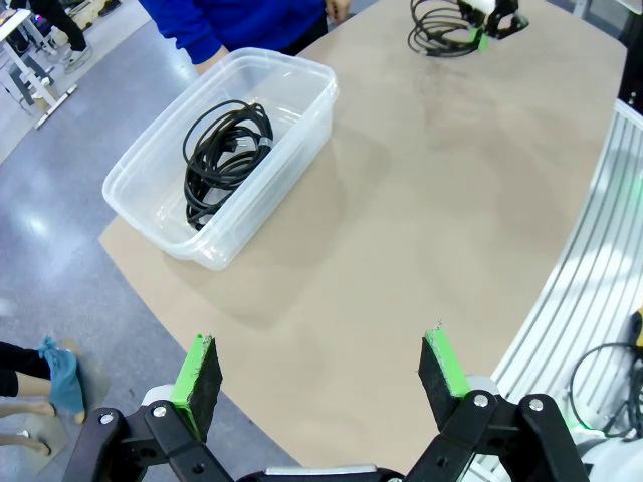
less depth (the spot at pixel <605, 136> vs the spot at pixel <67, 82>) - the spot at pixel <605, 136>
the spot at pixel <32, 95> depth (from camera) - 89.4 in
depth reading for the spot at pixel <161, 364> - 53.4 in
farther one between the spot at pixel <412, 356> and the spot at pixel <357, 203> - the spot at pixel <357, 203>
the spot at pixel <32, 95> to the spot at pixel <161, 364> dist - 108.6 in
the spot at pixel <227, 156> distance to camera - 22.4 in
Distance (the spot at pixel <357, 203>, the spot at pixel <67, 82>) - 132.5 in
